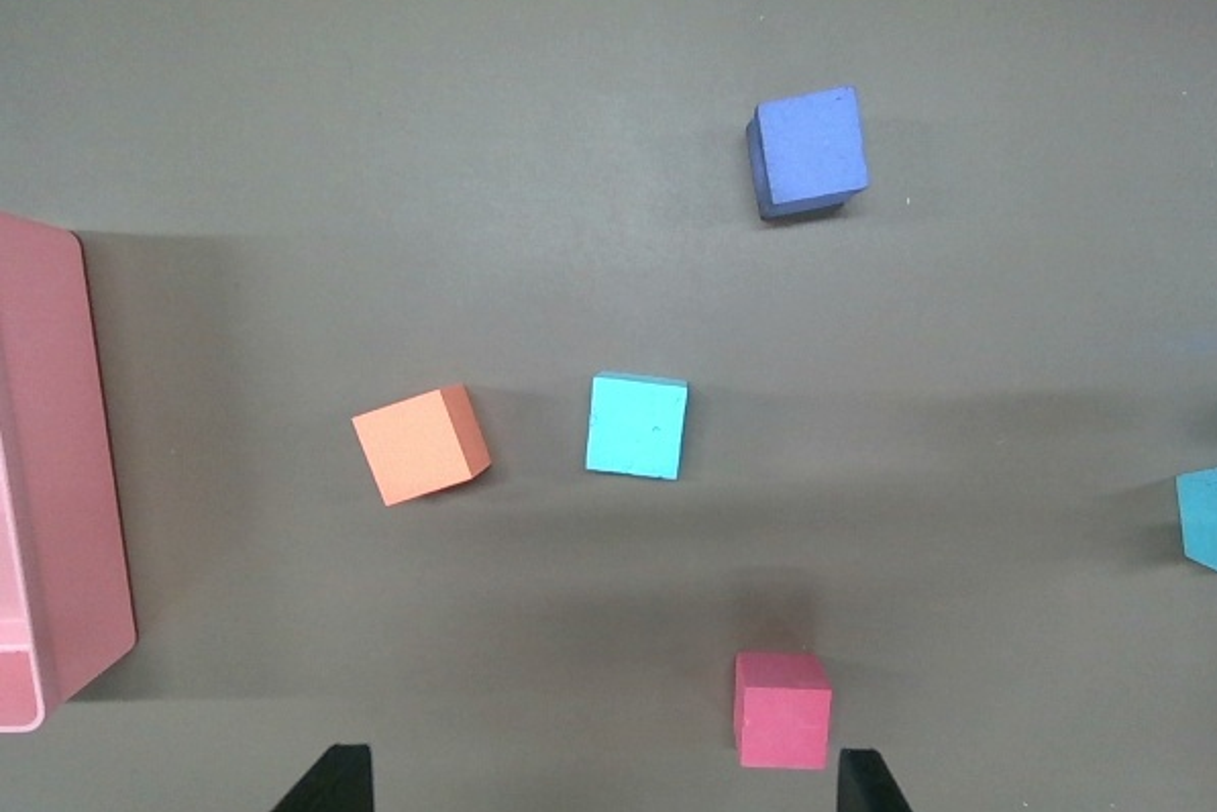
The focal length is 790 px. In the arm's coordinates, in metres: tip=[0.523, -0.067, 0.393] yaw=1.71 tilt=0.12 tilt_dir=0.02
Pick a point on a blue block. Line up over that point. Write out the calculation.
Blue block: pixel (637, 413)
Where the gripper would land: (649, 456)
Gap right in the picture ≈ -0.007 m
Gap up in the picture ≈ 0.027 m
Picture right, in the arm's axes = (cos(yaw), sin(yaw)) = (cos(1.71), sin(1.71)) = (-0.139, 0.990)
Picture up, in the arm's axes = (-sin(yaw), cos(yaw)) = (-0.990, -0.139)
Move = gap right * picture right + gap up * picture up = -0.007 * (-0.139, 0.990) + 0.027 * (-0.990, -0.139) = (-0.026, -0.011) m
Target = tip + move = (0.523, -0.067) + (-0.026, -0.011) = (0.497, -0.078) m
Length of the move = sqrt((-0.026)^2 + (-0.011)^2) = 0.028 m
Lined up already (within 0.02 m)? 0.028 >= 0.02, so no
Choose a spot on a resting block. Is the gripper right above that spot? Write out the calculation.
Resting block: pixel (781, 688)
Where the gripper would land: (649, 456)
Gap right in the picture ≈ 0.085 m
Gap up in the picture ≈ -0.159 m
Picture right, in the arm's axes = (cos(yaw), sin(yaw)) = (cos(1.71), sin(1.71)) = (-0.139, 0.990)
Picture up, in the arm's axes = (-sin(yaw), cos(yaw)) = (-0.990, -0.139)
Move = gap right * picture right + gap up * picture up = 0.085 * (-0.139, 0.990) + (-0.159) * (-0.990, -0.139) = (0.146, 0.106) m
Target = tip + move = (0.523, -0.067) + (0.146, 0.106) = (0.669, 0.039) m
Length of the move = sqrt(0.146^2 + 0.106^2) = 0.180 m
Lined up (within 0.02 m)? 0.180 >= 0.02, so no
